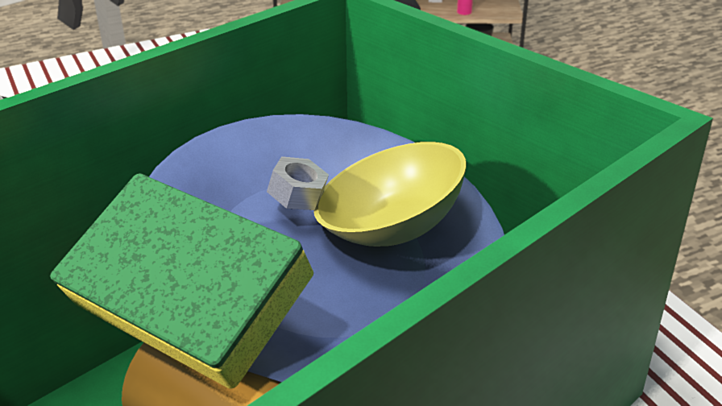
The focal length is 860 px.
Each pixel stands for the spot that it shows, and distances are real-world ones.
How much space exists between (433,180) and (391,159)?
0.113ft

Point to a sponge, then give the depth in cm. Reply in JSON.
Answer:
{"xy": [185, 277], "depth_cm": 42.1}

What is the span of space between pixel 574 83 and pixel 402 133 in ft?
0.558

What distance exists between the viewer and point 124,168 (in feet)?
1.858

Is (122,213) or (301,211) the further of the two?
(301,211)

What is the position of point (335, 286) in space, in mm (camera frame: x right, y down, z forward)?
(-15, 50, 510)

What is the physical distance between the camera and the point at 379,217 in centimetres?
55.2

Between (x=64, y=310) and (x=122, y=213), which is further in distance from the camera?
(x=64, y=310)

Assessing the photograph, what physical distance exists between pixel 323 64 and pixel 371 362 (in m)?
0.371

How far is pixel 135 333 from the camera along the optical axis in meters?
0.431

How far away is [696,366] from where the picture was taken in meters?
0.622

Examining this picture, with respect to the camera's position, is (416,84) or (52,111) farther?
(416,84)

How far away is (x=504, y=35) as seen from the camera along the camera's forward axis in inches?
107.91

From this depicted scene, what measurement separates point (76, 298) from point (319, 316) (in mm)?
134

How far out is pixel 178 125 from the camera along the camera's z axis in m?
0.583

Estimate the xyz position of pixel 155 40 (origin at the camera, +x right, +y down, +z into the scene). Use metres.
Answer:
(-0.267, -0.210, 1.108)

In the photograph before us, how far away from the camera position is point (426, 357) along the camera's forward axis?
357 millimetres

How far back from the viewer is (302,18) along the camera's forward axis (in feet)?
2.042

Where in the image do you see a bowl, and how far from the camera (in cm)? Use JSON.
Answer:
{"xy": [392, 194], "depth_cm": 56.6}

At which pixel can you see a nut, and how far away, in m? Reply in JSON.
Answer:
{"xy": [294, 189], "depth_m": 0.517}
